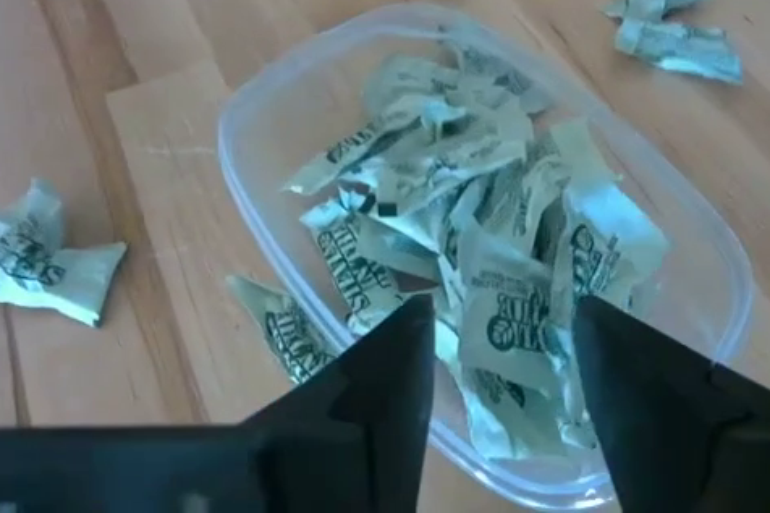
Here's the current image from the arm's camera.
(1) Camera view: the pale wrapper at (x=36, y=275) left or right of the gripper?
Solution: left
(2) In the direction the gripper is pointing, how far off is the pale wrapper at (x=36, y=275)?
Solution: about 4.4 centimetres
